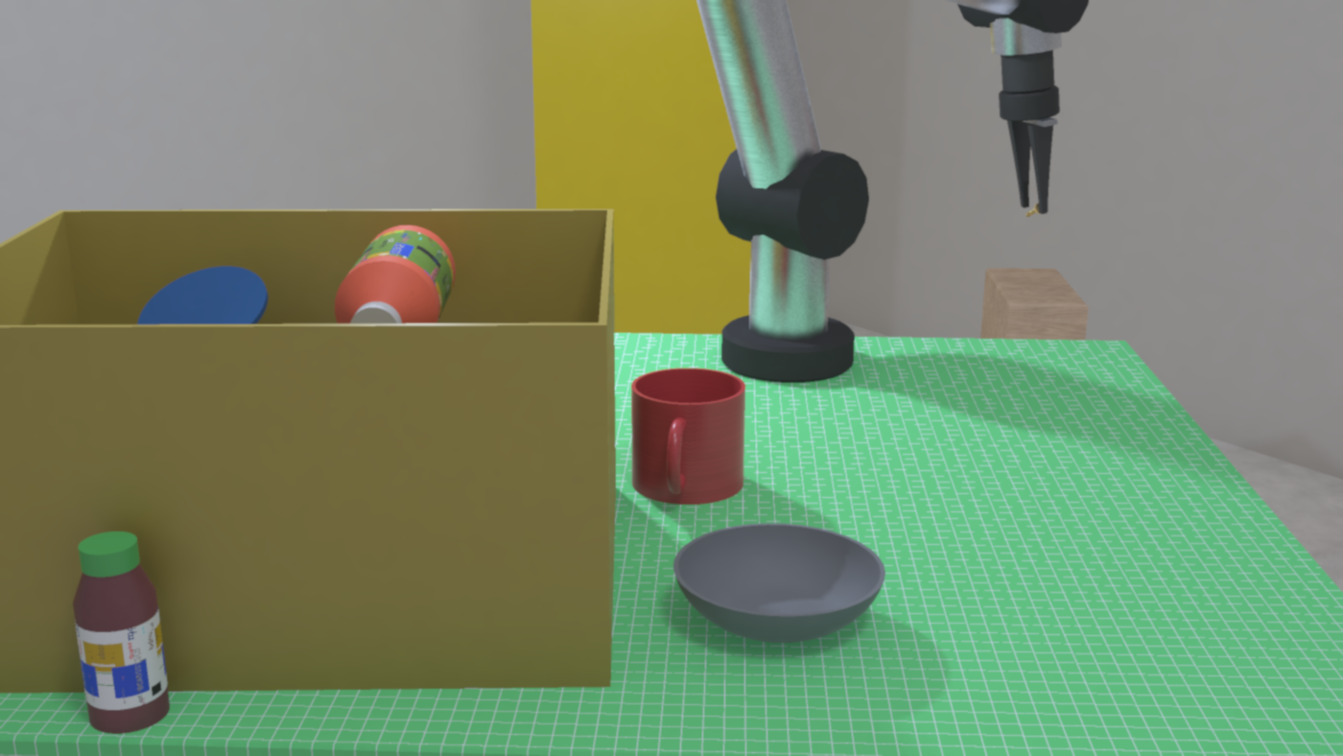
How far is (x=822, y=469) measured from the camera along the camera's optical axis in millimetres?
1174

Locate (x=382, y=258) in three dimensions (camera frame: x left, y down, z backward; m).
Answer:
(0.184, -0.076, -0.928)

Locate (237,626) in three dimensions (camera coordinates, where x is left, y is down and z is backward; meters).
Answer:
(0.248, 0.142, -0.835)

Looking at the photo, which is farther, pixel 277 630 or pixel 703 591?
pixel 703 591

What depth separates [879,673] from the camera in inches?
34.19

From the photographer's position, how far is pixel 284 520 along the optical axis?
32.06 inches

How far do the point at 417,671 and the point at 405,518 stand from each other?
96 mm

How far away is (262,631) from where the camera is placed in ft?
2.74

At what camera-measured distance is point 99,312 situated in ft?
3.54

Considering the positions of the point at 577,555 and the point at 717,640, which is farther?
the point at 717,640

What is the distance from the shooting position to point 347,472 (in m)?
0.81

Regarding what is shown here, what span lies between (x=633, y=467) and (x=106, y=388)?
1.458 feet

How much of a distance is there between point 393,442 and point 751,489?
39.9 centimetres

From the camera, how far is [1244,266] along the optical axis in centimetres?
313.7

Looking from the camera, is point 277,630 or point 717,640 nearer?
point 277,630

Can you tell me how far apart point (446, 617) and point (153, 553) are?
0.17 m

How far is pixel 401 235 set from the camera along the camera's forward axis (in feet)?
3.24

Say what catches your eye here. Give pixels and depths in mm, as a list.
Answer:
- bottle (398, 279): 915 mm
- mug (688, 436): 1089 mm
